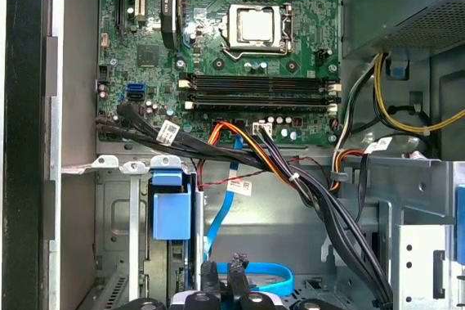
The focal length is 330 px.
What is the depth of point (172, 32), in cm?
26.0
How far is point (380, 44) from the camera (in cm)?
29.9
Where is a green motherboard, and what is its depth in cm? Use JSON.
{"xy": [197, 83], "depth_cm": 31.6}
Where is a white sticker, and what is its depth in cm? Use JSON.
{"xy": [167, 132], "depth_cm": 25.5}
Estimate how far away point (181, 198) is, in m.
0.186
